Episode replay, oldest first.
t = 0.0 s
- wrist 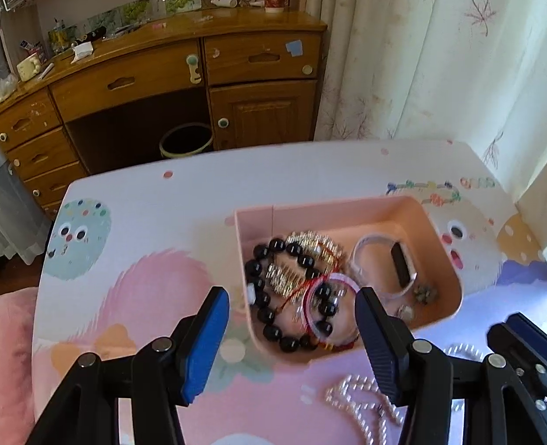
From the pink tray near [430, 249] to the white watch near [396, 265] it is 3.7 centimetres.
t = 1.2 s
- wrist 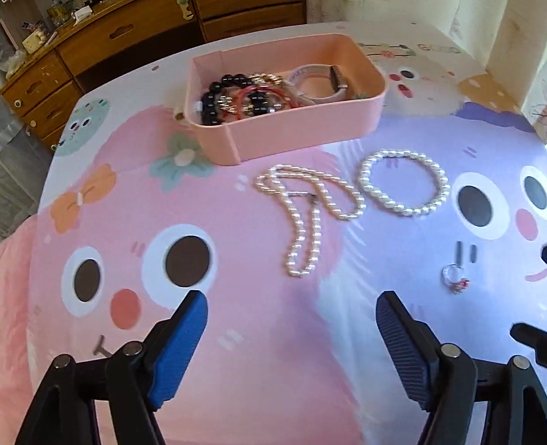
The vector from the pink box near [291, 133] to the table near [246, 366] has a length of 17.7 centimetres.
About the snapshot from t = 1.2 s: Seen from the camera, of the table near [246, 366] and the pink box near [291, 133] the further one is the pink box.
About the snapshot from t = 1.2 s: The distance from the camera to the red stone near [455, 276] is 16.4 centimetres.
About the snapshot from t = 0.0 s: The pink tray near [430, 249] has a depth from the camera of 22.0 centimetres.
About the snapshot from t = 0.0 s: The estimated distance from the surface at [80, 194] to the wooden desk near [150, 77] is 48.6 centimetres.
